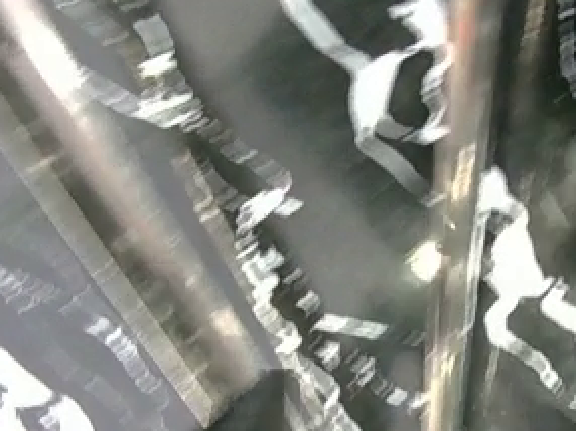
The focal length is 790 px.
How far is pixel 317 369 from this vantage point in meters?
0.207

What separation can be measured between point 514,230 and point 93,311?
0.137m

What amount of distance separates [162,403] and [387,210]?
117 mm

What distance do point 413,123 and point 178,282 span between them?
0.291ft

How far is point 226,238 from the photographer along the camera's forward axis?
0.200 metres

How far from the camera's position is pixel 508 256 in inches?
6.33

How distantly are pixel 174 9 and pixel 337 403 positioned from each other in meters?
0.106

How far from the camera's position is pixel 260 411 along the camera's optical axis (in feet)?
0.388

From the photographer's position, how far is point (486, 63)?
0.144 metres

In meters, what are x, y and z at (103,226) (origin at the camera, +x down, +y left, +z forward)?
(0.003, 0.049, 0.222)

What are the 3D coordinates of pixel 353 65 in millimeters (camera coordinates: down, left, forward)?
(-29, -13, 159)

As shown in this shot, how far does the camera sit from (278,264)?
0.195m

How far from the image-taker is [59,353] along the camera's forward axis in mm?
265

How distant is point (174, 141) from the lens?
193 millimetres

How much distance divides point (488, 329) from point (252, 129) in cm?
6.9

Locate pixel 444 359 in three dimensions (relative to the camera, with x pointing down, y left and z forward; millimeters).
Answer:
(34, -37, 183)

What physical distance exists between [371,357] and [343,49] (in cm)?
7.8

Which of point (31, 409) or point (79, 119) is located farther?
point (31, 409)

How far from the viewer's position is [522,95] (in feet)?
0.470
